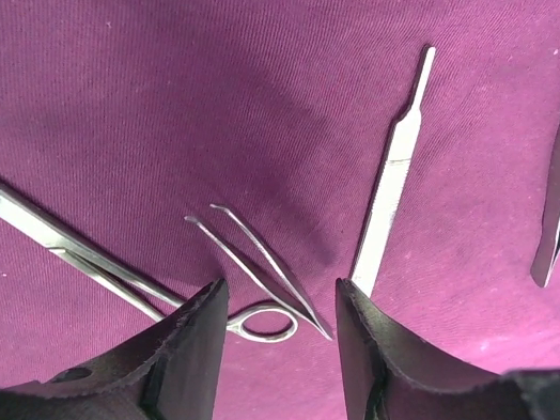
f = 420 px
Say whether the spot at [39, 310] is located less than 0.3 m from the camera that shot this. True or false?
True

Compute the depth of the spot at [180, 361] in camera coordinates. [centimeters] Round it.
About 9 cm

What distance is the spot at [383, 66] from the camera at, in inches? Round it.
About 4 in

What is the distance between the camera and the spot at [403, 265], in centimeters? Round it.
About 16 cm

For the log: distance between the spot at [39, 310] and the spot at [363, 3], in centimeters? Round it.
About 14 cm

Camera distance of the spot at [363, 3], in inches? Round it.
About 4 in

